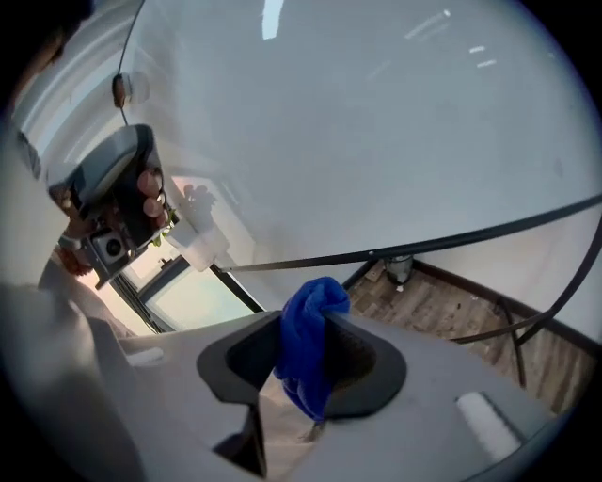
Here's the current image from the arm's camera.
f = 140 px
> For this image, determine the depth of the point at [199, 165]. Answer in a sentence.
The point at [199, 165] sits 9.1 in from the camera.
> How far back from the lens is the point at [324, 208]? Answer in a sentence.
From the viewpoint of this photo, the point at [324, 208] is 7.6 in away.
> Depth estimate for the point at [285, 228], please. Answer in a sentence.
Relative to the camera, the point at [285, 228] sits at a depth of 9.4 in.
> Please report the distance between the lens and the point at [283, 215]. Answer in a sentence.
The depth of the point at [283, 215] is 8.9 in.
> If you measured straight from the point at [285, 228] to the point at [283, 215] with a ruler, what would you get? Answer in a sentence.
distance from the point at [285, 228] to the point at [283, 215] is roughly 1.0 in
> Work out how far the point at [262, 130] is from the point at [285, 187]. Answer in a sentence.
The estimated distance from the point at [285, 187] to the point at [262, 130] is 3.3 in.
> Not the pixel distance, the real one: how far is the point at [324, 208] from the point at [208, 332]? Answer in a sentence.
The estimated distance from the point at [208, 332] to the point at [324, 208] is 7.2 in.
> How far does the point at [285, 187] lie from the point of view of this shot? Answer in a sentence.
In camera coordinates, the point at [285, 187] has a depth of 7.7 in.
